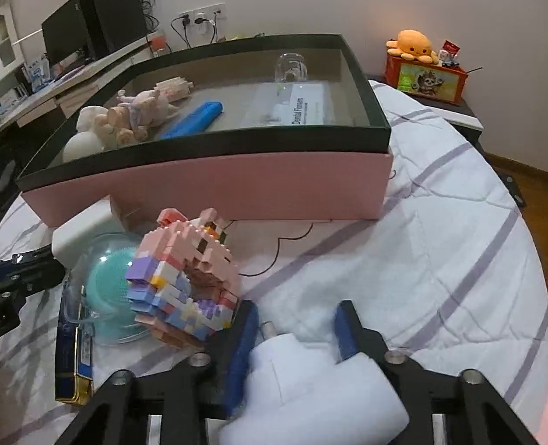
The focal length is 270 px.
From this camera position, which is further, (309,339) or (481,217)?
(481,217)

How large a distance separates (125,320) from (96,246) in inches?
1.95

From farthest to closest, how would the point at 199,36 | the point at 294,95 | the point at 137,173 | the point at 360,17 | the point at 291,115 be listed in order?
the point at 199,36
the point at 360,17
the point at 294,95
the point at 291,115
the point at 137,173

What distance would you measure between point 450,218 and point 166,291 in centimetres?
15.5

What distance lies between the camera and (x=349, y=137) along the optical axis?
112 millimetres

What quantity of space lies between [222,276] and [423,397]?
9.1 cm

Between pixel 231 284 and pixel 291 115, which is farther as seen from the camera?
pixel 291 115

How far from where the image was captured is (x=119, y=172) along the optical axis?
0.14m

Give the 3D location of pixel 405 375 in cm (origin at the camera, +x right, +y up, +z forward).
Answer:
(3.9, -4.6, 6.5)

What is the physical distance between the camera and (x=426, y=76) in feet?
2.68

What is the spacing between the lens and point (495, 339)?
3.48 inches

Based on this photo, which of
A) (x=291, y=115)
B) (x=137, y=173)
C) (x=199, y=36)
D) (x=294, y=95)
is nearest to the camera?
(x=137, y=173)

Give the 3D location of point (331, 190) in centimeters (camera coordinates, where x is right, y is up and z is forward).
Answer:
(2.9, 1.6, 13.4)

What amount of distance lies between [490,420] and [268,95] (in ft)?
0.74

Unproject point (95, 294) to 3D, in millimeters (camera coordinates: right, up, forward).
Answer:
(-90, -34, 110)

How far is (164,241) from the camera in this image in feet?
0.32

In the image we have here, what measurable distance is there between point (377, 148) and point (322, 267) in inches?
2.47

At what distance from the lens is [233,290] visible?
4.74 inches

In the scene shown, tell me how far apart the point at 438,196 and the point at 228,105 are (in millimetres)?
211

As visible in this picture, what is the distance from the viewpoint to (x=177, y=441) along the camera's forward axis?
0.147 ft

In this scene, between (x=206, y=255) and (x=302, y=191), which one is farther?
(x=302, y=191)

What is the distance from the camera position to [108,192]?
14.7cm

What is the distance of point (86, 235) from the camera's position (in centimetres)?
12.7
